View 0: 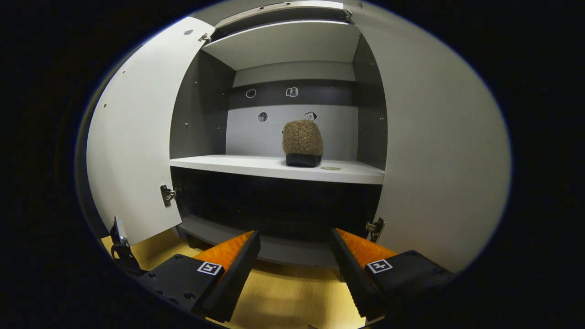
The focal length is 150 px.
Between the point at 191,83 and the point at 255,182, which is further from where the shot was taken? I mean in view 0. point at 255,182
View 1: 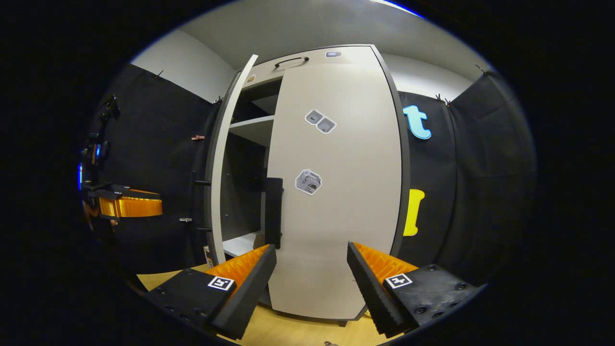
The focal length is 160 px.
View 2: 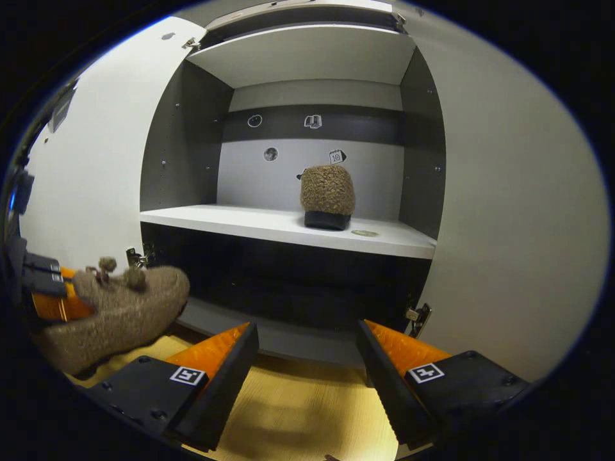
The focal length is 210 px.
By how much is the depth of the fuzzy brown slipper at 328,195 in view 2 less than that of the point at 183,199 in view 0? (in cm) 9.7
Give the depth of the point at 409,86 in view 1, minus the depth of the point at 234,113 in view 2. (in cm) 27.2
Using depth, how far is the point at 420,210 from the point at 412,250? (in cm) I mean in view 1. 28.5
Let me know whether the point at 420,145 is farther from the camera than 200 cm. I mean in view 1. nope
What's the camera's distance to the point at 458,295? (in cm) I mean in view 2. 13.2
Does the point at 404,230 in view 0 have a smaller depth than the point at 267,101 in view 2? yep
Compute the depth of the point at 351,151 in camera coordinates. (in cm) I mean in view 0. 44.3
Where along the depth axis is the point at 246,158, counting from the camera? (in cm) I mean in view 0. 35.1
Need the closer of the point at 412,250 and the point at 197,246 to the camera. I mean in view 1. point at 197,246
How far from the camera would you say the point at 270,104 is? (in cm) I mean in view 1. 57.1
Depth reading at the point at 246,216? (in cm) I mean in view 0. 40.0
